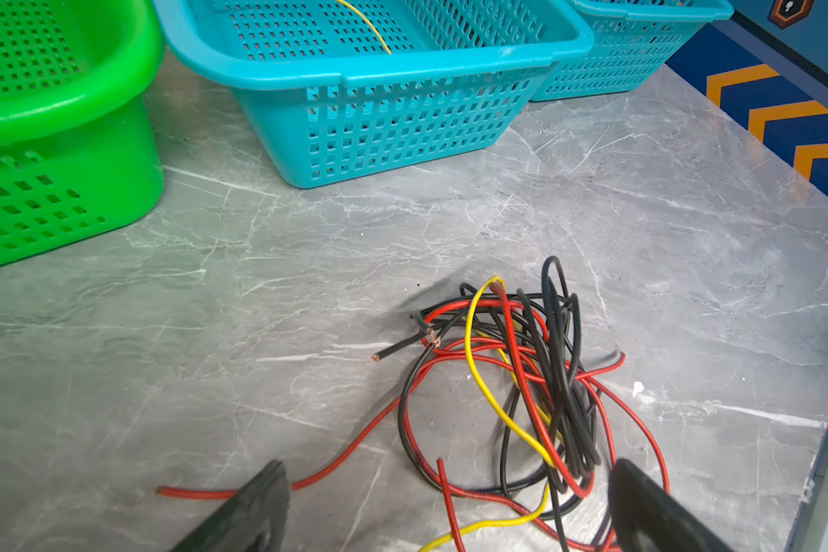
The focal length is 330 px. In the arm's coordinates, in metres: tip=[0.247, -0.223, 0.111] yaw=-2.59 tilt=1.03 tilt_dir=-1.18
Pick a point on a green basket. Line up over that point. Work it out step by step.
Green basket: pixel (75, 54)
Going straight down, the gripper lands at: (407, 490)
Offset right in the picture ≈ -0.268 m
Offset up in the picture ≈ 0.266 m
Picture right, in the arm's axes = (cos(yaw), sin(yaw)) = (cos(-2.59), sin(-2.59)) = (-0.852, -0.524)
Picture up, in the arm's axes = (-sin(yaw), cos(yaw)) = (0.524, -0.852)
Move = offset right · picture right + offset up · picture up = -0.268 · (-0.852, -0.524) + 0.266 · (0.524, -0.852) = (0.368, -0.086) m
Goal = tip + move = (0.247, -0.223) + (0.368, -0.086) = (0.615, -0.309) m
Distance to move = √(0.368² + (-0.086)²) = 0.378 m
Lined up already (within 0.02 m)? 0.378 ≥ 0.02, so no
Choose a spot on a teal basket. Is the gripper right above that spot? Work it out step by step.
Teal basket: pixel (625, 50)
Going straight down, the gripper lands at: (407, 490)
Offset right in the picture ≈ 0.194 m
Offset up in the picture ≈ 0.373 m
Picture right, in the arm's axes = (cos(yaw), sin(yaw)) = (cos(-2.59), sin(-2.59)) = (-0.852, -0.524)
Picture up, in the arm's axes = (-sin(yaw), cos(yaw)) = (0.524, -0.852)
Move = offset right · picture right + offset up · picture up = 0.194 · (-0.852, -0.524) + 0.373 · (0.524, -0.852) = (0.030, -0.419) m
Goal = tip + move = (0.247, -0.223) + (0.030, -0.419) = (0.277, -0.642) m
Distance to move = √(0.030² + (-0.419)²) = 0.420 m
Lined up (within 0.02 m)? 0.420 ≥ 0.02, so no
